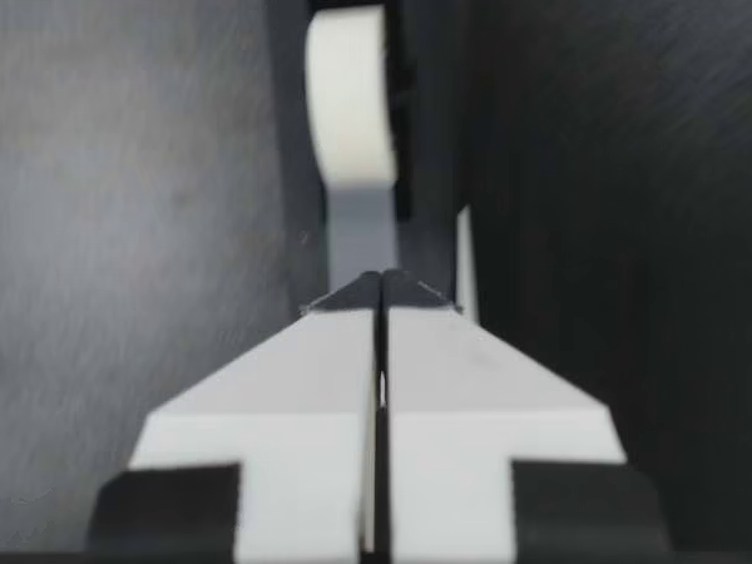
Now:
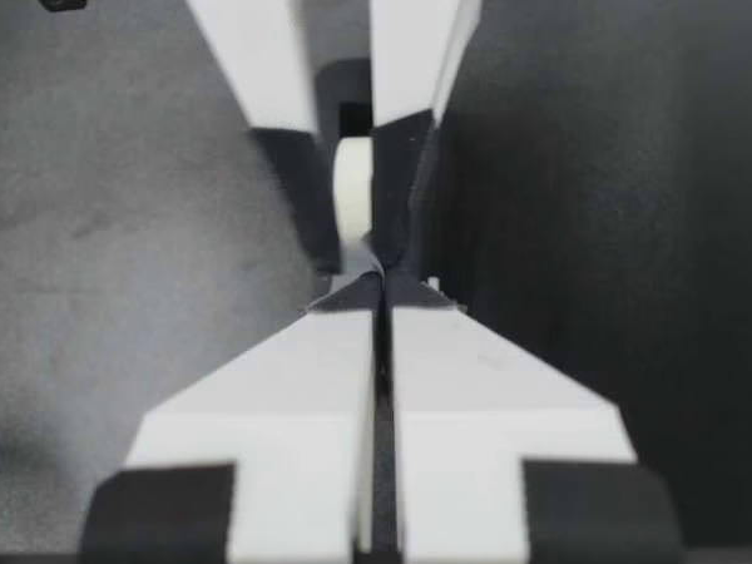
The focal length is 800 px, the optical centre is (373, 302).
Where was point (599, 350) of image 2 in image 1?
[693, 311]
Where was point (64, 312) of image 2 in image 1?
out of view
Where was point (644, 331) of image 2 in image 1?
out of view
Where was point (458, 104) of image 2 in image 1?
out of view
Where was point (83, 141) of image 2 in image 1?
out of view
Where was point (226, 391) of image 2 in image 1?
on the gripper
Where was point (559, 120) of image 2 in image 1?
out of view
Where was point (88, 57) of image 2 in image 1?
out of view
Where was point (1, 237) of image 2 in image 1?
out of view
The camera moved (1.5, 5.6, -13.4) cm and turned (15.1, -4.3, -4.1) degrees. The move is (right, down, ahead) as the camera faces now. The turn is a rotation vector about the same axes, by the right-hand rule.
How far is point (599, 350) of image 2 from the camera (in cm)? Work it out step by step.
In image 1: (693, 311)
Lens distortion: small
Corrected for the turn = (693, 311) rotated by (-15.1, 4.3, 4.1) degrees = (772, 559)
Shift in y = 559 − 350 = 209 px
Pixels from centre = 559 − 302 = 257 px
Depth = (focal length × move down − pixels from centre × move ahead) / shift = (800 × 5.6 − 257 × (-13.4)) / 209 = (4480 − (-3443.8)) / 209 = 7923.8 / 209 = 37.9 cm
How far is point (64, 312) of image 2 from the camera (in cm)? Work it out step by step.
In image 1: out of view, so can't triangulate
Depth ≈ 44.0 cm
